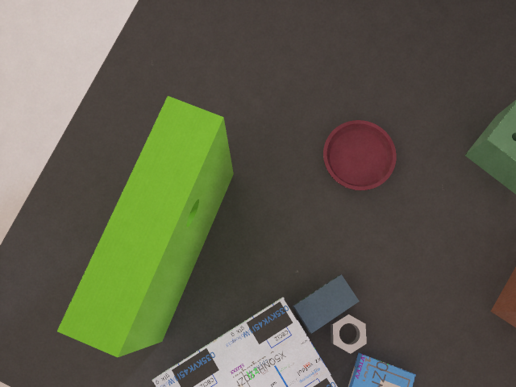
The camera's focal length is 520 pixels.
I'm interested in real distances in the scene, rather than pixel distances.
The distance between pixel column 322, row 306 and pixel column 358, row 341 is 48 mm.
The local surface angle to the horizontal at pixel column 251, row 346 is 0 degrees.
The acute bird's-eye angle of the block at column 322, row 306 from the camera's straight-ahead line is 57 degrees.
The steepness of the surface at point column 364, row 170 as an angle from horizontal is 0 degrees.
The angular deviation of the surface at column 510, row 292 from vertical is 0 degrees.
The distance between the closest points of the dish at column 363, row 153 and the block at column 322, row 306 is 90 mm.
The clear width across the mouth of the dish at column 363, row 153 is 69 mm.
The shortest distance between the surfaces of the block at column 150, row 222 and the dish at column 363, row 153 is 96 mm.
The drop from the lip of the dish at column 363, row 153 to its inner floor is 10 mm.
